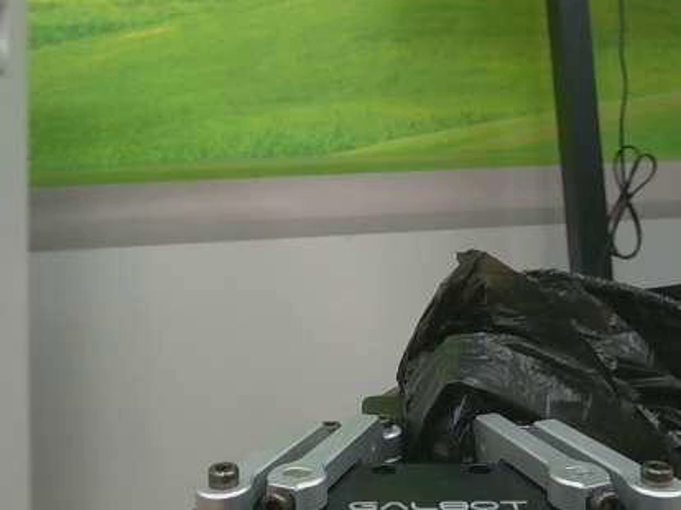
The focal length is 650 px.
Prompt: Estimate the camera's range to the spot at pixel column 505, row 244.
Response: 0.903 m

Prompt: How far off is the spot at pixel column 86, row 250 from whoever took this picture?
Response: 0.878 m

Prompt: The spot at pixel column 58, row 336 is how far from the spot at pixel column 505, row 244?
Response: 0.611 m

Prompt: How far off is the spot at pixel column 86, row 250 from the spot at pixel column 155, row 298?
Response: 0.110 m

Prompt: what is distance of the spot at pixel column 78, row 295 to the camera
Response: 0.872 m

Prompt: What distance is the spot at pixel column 155, row 298 from the camera at?
Response: 0.876 m

